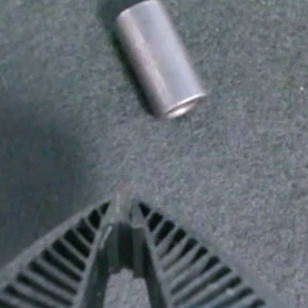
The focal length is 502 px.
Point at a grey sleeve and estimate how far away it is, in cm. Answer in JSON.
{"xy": [158, 72], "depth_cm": 14.3}
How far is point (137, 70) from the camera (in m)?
0.146
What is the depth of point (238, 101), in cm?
15.9
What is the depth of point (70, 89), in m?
0.150
